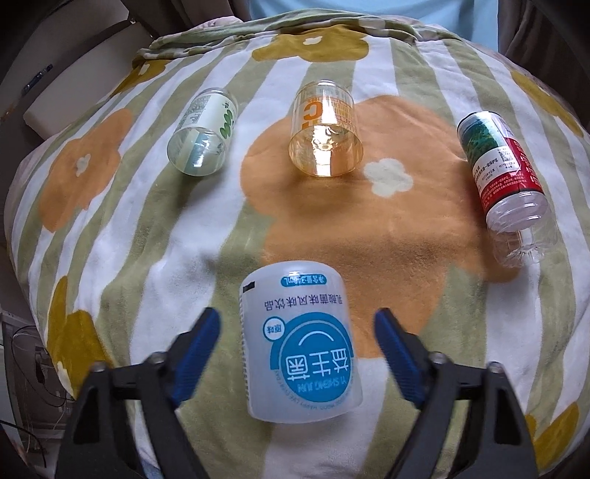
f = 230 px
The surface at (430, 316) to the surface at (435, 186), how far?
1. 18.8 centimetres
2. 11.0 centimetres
2
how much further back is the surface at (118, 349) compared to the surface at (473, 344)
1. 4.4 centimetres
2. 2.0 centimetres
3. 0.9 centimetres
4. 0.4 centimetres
1
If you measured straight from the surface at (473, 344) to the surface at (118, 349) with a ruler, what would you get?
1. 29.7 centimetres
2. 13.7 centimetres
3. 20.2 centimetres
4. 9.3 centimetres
1
